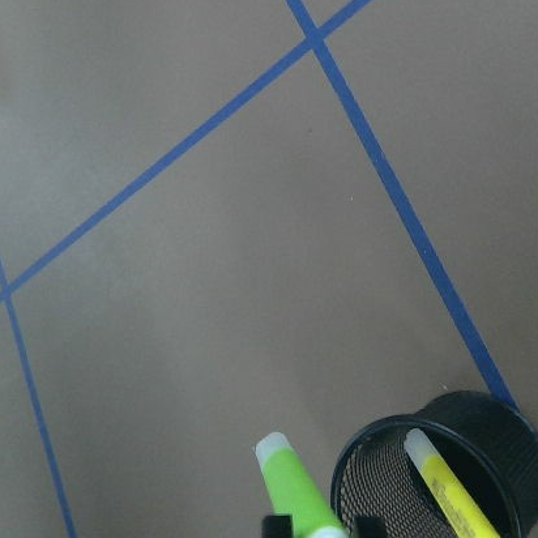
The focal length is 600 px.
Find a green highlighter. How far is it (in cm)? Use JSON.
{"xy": [291, 489], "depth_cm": 20.8}
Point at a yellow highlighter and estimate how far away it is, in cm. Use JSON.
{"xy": [455, 499], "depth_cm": 29.0}
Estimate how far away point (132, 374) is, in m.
0.507
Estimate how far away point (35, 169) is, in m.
0.595
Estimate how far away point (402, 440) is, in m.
0.347
